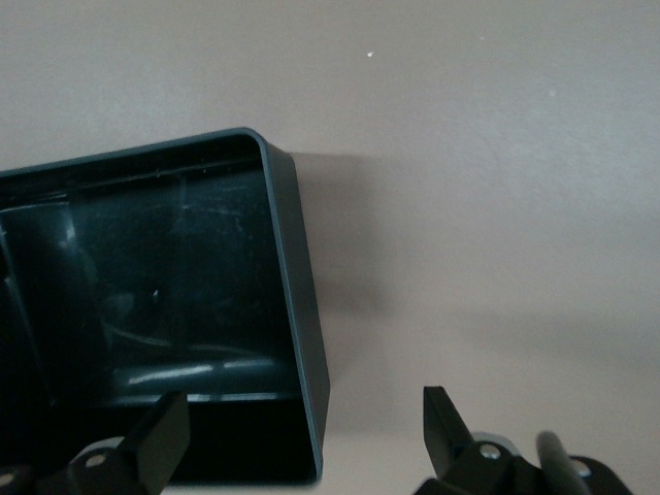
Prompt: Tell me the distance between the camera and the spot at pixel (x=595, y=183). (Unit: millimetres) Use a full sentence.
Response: The photo places the spot at pixel (x=595, y=183) at a depth of 292mm.

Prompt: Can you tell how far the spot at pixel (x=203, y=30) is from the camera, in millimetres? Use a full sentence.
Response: In camera coordinates, the spot at pixel (x=203, y=30) has a depth of 313mm.

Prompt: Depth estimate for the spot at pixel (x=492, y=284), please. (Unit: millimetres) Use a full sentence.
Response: From the viewpoint of this photo, the spot at pixel (x=492, y=284) is 319mm away.

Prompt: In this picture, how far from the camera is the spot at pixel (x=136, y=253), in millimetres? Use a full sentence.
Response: In this image, the depth of the spot at pixel (x=136, y=253) is roughly 353mm.

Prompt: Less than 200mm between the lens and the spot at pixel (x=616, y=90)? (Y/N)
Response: N.

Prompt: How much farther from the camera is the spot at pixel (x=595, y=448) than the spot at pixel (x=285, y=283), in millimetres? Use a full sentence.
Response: Along the optical axis, the spot at pixel (x=595, y=448) is offset behind the spot at pixel (x=285, y=283) by 97mm.

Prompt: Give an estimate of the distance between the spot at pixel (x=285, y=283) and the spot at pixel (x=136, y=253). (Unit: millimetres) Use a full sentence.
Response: The distance of the spot at pixel (x=285, y=283) from the spot at pixel (x=136, y=253) is about 188mm.

